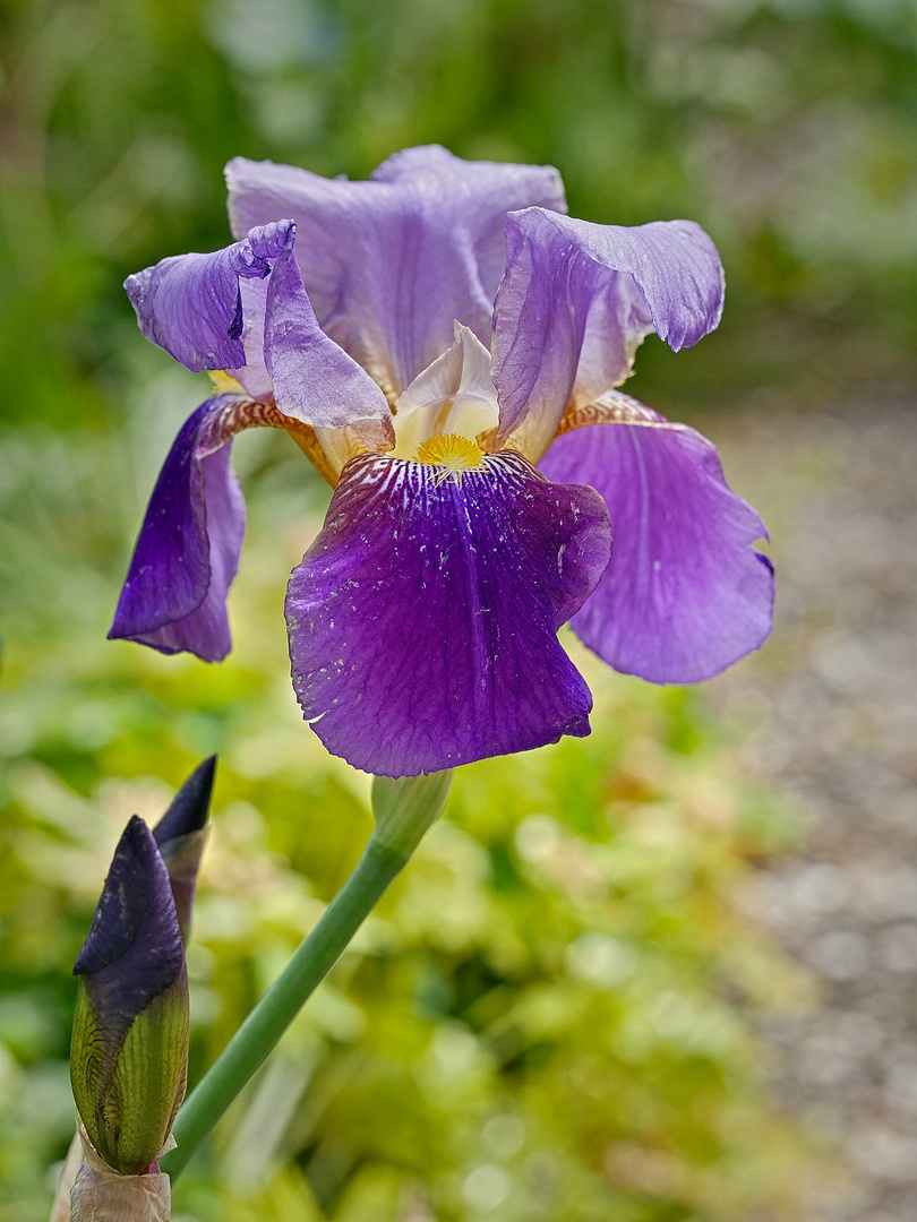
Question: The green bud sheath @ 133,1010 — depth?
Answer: 27.4 cm

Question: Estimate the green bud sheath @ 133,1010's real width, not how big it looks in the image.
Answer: 1.6 cm

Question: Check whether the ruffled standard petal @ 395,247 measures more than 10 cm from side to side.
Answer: No

